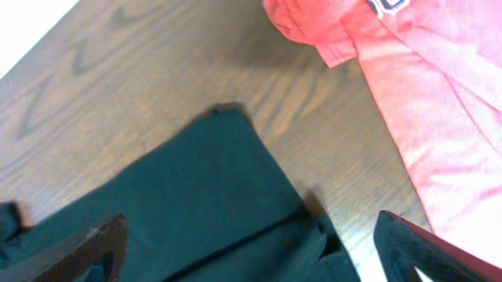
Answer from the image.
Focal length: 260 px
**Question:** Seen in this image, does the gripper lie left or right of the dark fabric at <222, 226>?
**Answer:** right

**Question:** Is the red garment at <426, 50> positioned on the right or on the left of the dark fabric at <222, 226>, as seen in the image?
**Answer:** right

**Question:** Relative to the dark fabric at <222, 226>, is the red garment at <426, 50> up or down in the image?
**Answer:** up

